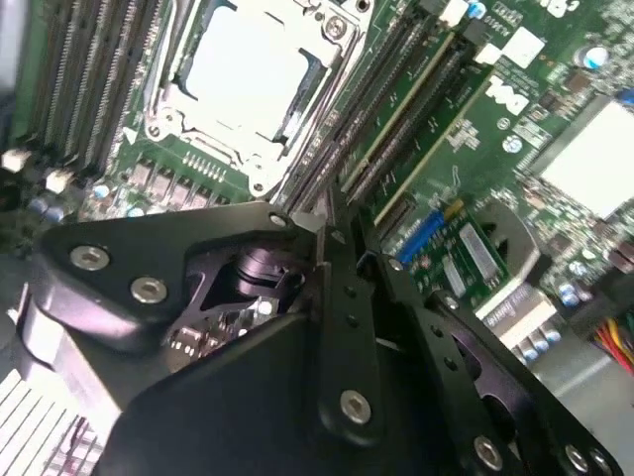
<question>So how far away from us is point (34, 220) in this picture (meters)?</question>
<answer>0.218 meters</answer>
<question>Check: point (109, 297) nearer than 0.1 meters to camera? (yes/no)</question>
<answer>yes</answer>
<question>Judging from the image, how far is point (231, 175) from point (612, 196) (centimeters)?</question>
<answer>18.5 centimeters</answer>
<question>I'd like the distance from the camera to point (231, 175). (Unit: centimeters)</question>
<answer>19.8 centimeters</answer>
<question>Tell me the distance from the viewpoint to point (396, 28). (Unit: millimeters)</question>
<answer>160 millimeters</answer>
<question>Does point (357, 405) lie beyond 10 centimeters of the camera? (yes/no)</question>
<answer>no</answer>
